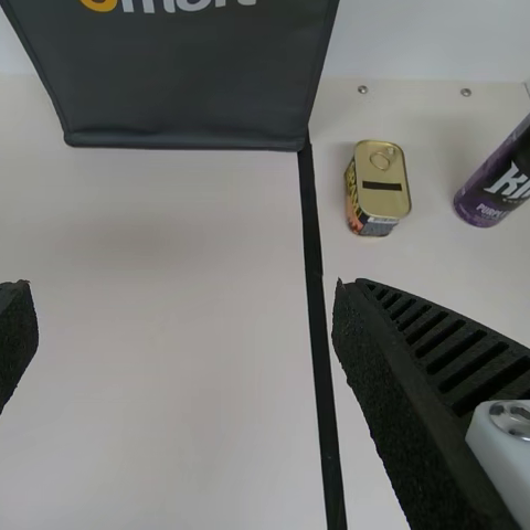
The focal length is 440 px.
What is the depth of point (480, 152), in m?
0.544
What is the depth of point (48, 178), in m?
0.516
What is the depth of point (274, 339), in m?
0.439
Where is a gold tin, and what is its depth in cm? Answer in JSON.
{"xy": [378, 201], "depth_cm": 45.5}
